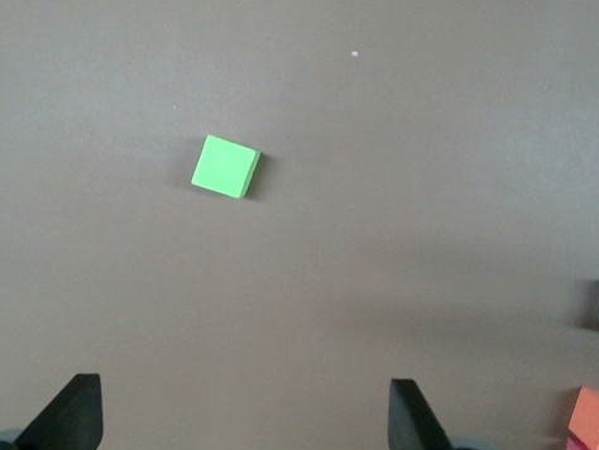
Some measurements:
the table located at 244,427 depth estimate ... 66 centimetres
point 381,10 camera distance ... 60 centimetres
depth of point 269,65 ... 61 centimetres
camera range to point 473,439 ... 66 centimetres
